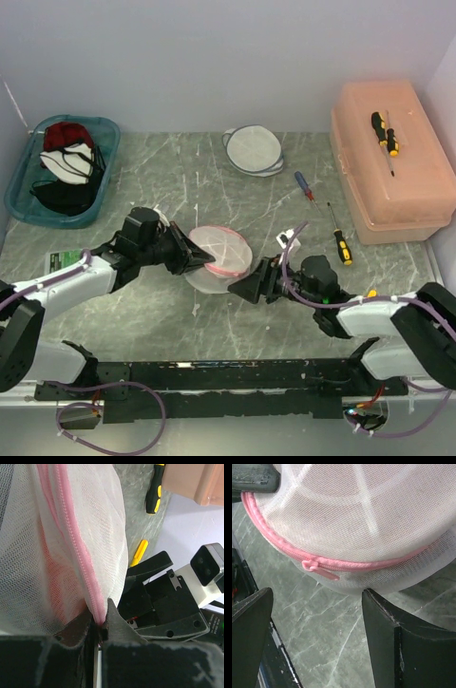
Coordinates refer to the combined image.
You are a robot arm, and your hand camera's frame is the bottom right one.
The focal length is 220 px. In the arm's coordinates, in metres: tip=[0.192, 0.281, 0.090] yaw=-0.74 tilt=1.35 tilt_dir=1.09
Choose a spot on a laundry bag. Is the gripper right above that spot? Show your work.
Laundry bag: pixel (381, 521)
Where the gripper would land: (386, 606)
Offset right in the picture: about 0.058 m, after correcting for the viewing angle (in raw pixels, the point is left of the landing spot)
Offset up in the picture: about 0.027 m
Picture right, in the arm's axes = (cos(yaw), sin(yaw)) = (cos(-0.74), sin(-0.74)) = (0.738, -0.674)
Picture up, in the arm's axes = (-sin(yaw), cos(yaw)) = (0.674, 0.738)
Move = offset right * picture right + offset up * picture up = 0.058 * (0.738, -0.674) + 0.027 * (0.674, 0.738) = (0.061, -0.019) m
New position = tip + move = (0.192, 0.281) + (0.061, -0.019) = (0.253, 0.262) m
Distance to move = sqrt(0.061^2 + (-0.019)^2) = 0.064 m
Lined up (within 0.02 m)? 0.064 >= 0.02, so no
